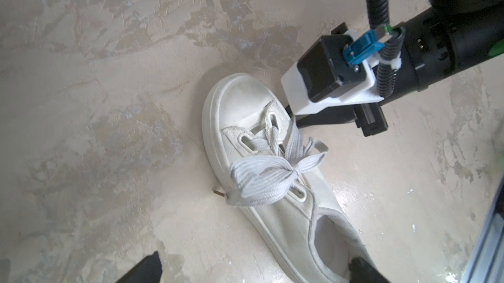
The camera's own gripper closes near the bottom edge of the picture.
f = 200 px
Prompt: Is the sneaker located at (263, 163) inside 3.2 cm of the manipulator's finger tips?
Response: nope

